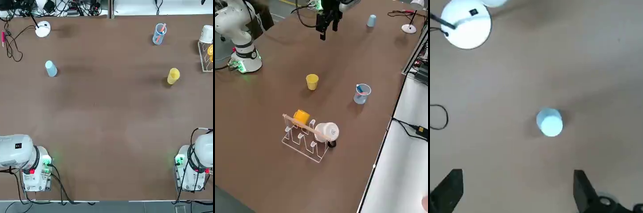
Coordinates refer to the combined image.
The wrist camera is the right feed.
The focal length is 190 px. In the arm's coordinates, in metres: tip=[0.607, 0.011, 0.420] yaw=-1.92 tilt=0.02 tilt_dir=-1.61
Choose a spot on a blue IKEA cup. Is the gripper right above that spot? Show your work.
Blue IKEA cup: at (550, 122)
Where the gripper would land: (526, 111)
Gap right in the picture ≈ 0.063 m
Gap up in the picture ≈ -0.021 m
Picture right, in the arm's axes = (cos(yaw), sin(yaw)) = (cos(-1.92), sin(-1.92)) = (-0.342, -0.940)
Picture up, in the arm's axes = (-sin(yaw), cos(yaw)) = (0.940, -0.342)
Move = gap right × picture right + gap up × picture up = 0.063 × (-0.342, -0.940) + (-0.021) × (0.940, -0.342) = (-0.041, -0.052) m
Target = tip + move = (0.607, 0.011) + (-0.041, -0.052) = (0.566, -0.041) m
Length of the move = √((-0.041)² + (-0.052)²) = 0.066 m
Lined up (within 0.02 m)? 0.066 ≥ 0.02, so no
